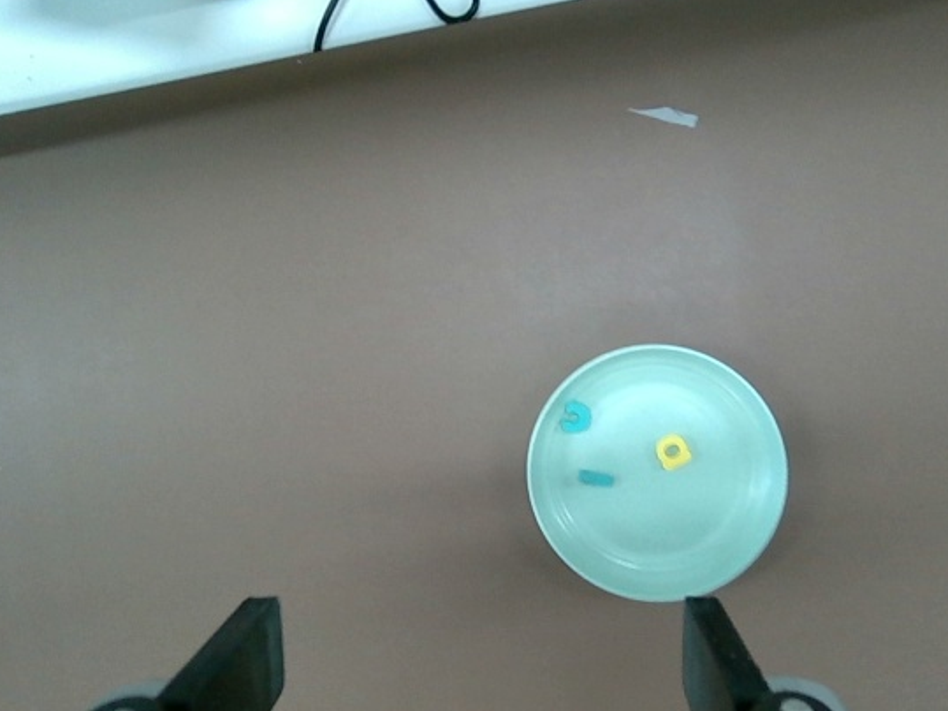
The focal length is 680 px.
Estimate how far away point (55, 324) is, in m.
0.62
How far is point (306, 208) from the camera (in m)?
0.59
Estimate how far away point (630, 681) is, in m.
0.55
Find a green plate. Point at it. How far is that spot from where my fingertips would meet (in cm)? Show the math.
Where the fingertips would meet: at (485, 612), depth ≈ 16.4 cm
Green plate: at (656, 461), depth ≈ 54.4 cm
Ahead = object depth - fingertip depth = 54.4 - 16.4 = 38.0 cm
Right of the fingertips ≈ 11.3 cm
Down from the fingertips ≈ 2.4 cm
Distance = sqrt(ahead^2 + right^2 + down^2) = sqrt(38.0^2 + 11.3^2 + 2.4^2) = 39.7 cm
